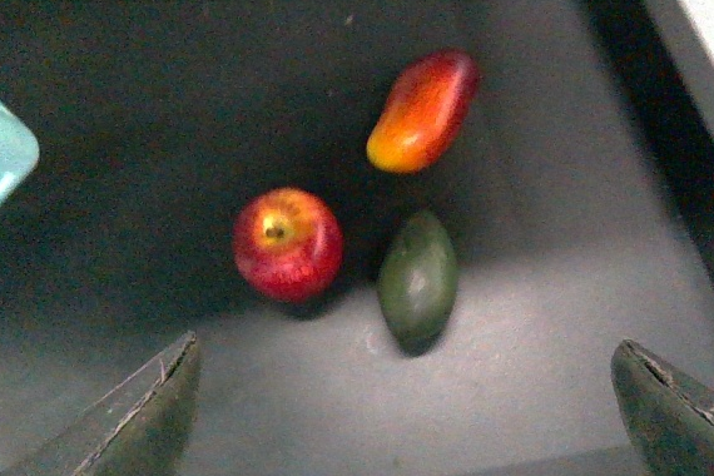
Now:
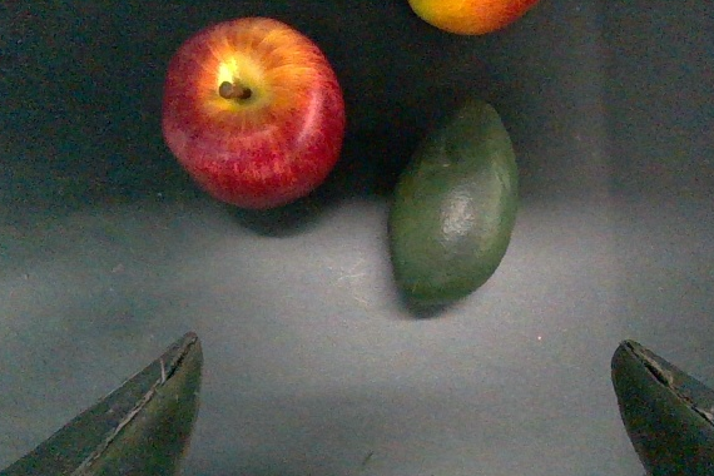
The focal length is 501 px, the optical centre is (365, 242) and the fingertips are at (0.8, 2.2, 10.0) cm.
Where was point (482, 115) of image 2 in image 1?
[423, 218]
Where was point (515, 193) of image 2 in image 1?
[453, 261]
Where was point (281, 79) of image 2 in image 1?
[299, 221]
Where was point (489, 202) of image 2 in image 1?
[433, 269]
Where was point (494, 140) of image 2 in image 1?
[431, 232]
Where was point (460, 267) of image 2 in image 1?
[423, 311]
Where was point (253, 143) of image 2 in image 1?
[289, 259]
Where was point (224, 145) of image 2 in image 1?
[272, 264]
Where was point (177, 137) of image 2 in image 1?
[244, 264]
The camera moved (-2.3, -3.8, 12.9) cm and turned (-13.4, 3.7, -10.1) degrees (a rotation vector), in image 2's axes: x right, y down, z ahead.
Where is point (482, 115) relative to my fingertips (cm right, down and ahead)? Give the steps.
Match in image 1: (423, 218)
Lens distortion: small
Corrected for the turn = (423, 218) rotated by (13.4, -3.7, 10.1) degrees = (406, 106)
Shift in x = 406 - 482 = -76 px
Pixels from centre = 406 - 365 = 41 px
Depth = (focal length · move right - pixels from centre · move ahead) / shift = (501 · (-2.3) - 41 · 12.9) / (-76) = (-1152.3 - 528.9) / (-76) = -1681.2 / (-76) = 22.1 cm
Right of the camera = (x - centre x) · depth / focal length = (482 - 365) · 22.1 / 501 = 5.2 cm
Down from the camera = (y - centre y) · depth / focal length = (115 - 242) · 22.1 / 501 = -5.6 cm
Offset = (right, down, depth) - fingertips = (5.2, -5.6, 22.1) - (0.8, 2.2, 10.0) = (4.4, -7.8, 12.1) cm
Between the fingers? no
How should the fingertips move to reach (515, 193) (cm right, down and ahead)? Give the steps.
Match in image 1: (453, 261)
Lens distortion: small
Corrected for the turn = (453, 261) rotated by (13.4, -3.7, 10.1) degrees = (427, 156)
Shift in x = 427 - 515 = -88 px
Pixels from centre = 427 - 365 = 62 px
Depth = (focal length · move right - pixels from centre · move ahead) / shift = (501 · (-2.3) - 62 · 12.9) / (-88) = (-1152.3 - 799.8) / (-88) = -1952.1 / (-88) = 22.2 cm
Right of the camera = (x - centre x) · depth / focal length = (515 - 365) · 22.2 / 501 = 6.6 cm
Down from the camera = (y - centre y) · depth / focal length = (193 - 242) · 22.2 / 501 = -2.2 cm
Offset = (right, down, depth) - fingertips = (6.6, -2.2, 22.2) - (0.8, 2.2, 10.0) = (5.8, -4.4, 12.2) cm
Between the fingers? no
